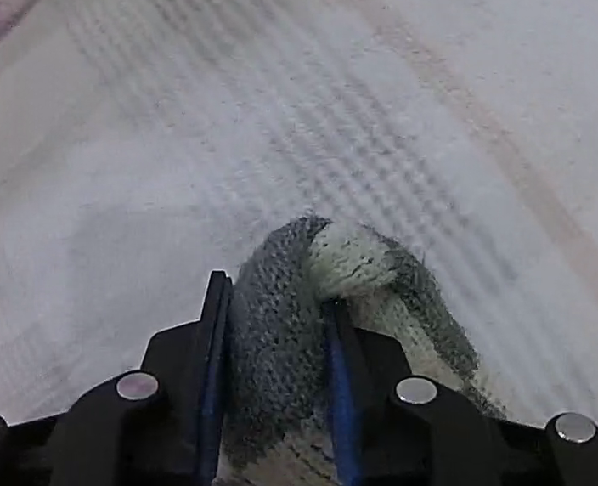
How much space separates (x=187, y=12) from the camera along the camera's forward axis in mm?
248

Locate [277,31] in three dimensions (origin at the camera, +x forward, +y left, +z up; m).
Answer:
(0.237, 0.010, 0.101)

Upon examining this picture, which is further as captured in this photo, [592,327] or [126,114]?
[126,114]

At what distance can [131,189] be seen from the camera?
251mm

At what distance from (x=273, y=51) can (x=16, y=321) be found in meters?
0.207

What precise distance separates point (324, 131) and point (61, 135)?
0.147 m

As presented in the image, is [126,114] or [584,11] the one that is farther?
[126,114]

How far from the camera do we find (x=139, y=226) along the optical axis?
0.250 metres

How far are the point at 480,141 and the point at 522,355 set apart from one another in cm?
9.6

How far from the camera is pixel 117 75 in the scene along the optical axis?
10.18 inches

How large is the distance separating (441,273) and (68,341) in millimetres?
192

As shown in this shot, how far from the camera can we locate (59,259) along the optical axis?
26.0cm

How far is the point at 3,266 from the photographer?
0.269 metres

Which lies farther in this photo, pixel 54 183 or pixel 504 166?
pixel 54 183

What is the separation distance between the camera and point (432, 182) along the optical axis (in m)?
0.218

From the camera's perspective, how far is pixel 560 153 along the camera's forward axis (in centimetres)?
20.6

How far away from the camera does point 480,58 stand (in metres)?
0.213

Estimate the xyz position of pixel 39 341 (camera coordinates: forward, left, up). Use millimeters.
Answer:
(265, 143, -60)

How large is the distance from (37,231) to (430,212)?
0.670ft

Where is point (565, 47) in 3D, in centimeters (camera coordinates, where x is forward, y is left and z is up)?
(20.3, -12.2, 8.3)
